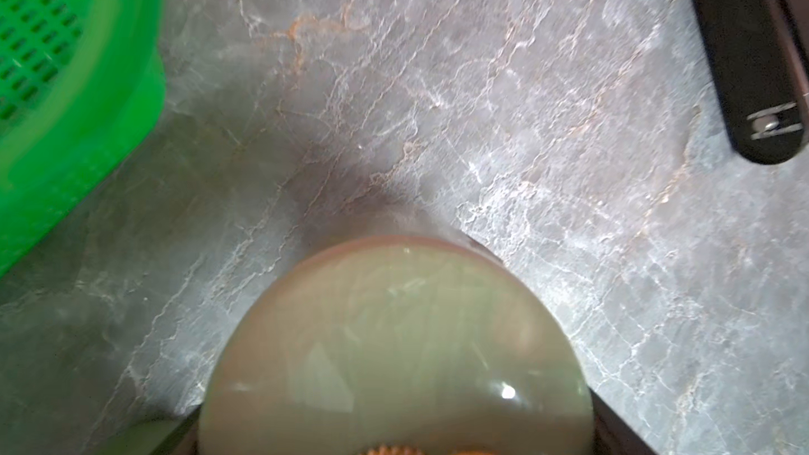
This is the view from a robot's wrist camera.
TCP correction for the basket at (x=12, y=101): 17.9 cm to the left, 4.4 cm up
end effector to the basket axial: 11.1 cm
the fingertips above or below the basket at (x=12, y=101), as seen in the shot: below
